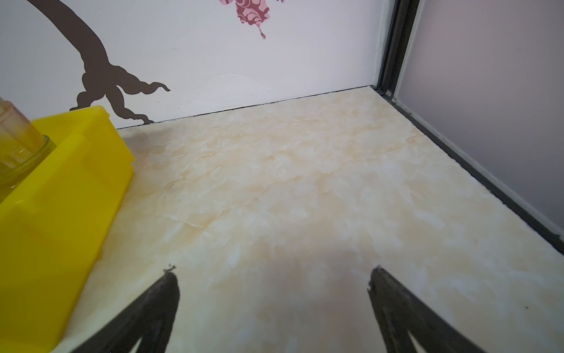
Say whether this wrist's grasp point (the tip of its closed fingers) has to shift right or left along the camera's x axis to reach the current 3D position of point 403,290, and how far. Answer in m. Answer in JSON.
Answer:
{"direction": "right", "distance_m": 0.051}

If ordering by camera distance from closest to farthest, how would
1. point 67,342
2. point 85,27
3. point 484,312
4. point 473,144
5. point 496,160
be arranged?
point 484,312 → point 67,342 → point 496,160 → point 473,144 → point 85,27

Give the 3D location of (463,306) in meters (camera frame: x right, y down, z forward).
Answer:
(0.141, 0.096, 0.147)

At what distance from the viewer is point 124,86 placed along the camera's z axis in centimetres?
43.2

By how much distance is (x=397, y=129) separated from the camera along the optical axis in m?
0.307

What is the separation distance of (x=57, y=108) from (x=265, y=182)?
52.9 centimetres

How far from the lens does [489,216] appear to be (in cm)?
19.2

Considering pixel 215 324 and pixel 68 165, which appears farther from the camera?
pixel 68 165

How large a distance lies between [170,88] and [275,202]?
370 mm

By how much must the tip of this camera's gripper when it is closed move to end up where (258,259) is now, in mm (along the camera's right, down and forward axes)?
(-13, 33, 98)

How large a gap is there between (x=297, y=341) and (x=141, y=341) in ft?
0.372

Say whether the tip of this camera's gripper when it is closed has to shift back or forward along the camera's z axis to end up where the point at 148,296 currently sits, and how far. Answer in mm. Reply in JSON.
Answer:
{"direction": "back", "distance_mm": 17}

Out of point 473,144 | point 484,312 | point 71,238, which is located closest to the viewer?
point 484,312

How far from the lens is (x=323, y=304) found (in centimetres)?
16.0

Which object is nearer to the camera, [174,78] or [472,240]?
[472,240]

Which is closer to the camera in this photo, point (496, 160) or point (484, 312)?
point (484, 312)

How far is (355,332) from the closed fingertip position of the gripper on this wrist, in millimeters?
101

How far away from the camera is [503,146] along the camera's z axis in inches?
10.31

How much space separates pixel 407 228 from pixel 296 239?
110mm

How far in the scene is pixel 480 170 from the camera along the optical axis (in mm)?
288

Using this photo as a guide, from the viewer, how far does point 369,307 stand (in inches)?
6.06

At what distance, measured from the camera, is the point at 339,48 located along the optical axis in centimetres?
42.7

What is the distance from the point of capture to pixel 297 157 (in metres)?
0.291

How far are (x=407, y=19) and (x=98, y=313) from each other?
1.915 feet

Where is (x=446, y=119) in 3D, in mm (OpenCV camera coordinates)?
(296, -77, 338)

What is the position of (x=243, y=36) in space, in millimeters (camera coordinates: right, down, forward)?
(-60, -248, 402)

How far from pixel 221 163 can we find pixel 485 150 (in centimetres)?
38.5
